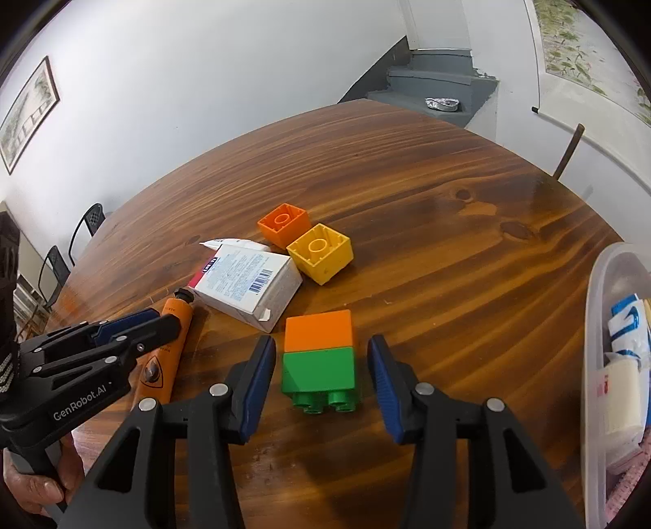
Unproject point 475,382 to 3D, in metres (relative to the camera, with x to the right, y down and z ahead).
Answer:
(0.080, 0.054, 0.103)

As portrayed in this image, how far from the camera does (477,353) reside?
11.2 cm

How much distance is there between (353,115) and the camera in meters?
0.472

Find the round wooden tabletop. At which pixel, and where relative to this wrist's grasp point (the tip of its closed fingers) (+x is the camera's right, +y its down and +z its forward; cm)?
[406,171], offset (9.4, -15.5, 12.0)

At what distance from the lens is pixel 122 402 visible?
14.2 cm

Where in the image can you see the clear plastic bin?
[594,326]

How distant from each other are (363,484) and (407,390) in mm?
60

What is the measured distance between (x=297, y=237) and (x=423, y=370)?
13.7 centimetres

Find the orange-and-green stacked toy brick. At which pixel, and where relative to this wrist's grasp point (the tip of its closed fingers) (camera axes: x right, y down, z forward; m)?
(318,353), offset (-0.002, -0.004, -0.026)

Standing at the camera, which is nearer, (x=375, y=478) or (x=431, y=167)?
(x=375, y=478)

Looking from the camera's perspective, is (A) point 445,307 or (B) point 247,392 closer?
(B) point 247,392

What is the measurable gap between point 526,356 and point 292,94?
190.9 cm

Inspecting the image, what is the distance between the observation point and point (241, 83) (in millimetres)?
1271

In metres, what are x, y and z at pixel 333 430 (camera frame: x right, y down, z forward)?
(0.006, 0.076, 0.108)

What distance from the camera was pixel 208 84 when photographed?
47.42 inches

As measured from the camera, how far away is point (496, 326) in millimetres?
118

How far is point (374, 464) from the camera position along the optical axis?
0.092 m

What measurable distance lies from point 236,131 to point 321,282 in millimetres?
1828

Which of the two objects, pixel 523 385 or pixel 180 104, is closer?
pixel 523 385

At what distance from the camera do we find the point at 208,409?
0.065 m
